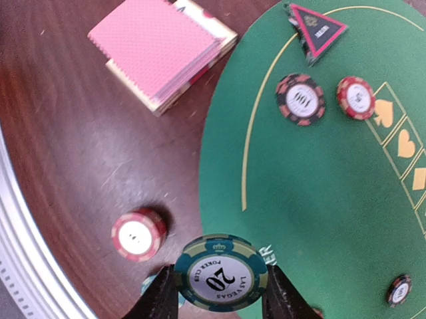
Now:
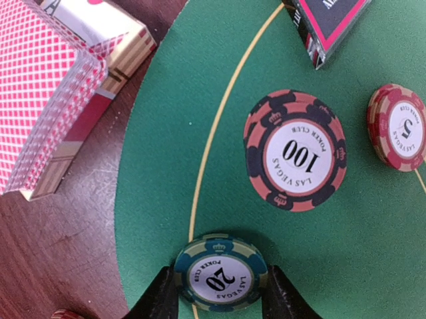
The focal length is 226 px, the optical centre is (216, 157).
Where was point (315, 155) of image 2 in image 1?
[309, 100]
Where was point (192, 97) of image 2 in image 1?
[252, 72]
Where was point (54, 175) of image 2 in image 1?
[170, 101]
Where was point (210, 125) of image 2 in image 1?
[260, 86]
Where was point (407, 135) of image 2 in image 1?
[359, 101]
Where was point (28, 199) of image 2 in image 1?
[154, 109]
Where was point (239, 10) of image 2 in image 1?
[275, 35]
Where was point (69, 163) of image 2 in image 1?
[178, 98]
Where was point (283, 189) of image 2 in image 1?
[294, 113]
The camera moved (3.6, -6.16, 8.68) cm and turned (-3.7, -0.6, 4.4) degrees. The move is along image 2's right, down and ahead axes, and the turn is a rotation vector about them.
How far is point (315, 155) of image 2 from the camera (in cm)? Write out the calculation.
In image 1: (309, 100)
Lens distortion: too large to triangulate
Depth by eye: about 7.6 cm
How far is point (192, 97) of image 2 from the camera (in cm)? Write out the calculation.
In image 1: (252, 72)
Lens distortion: too large to triangulate
Depth by eye: about 9.0 cm
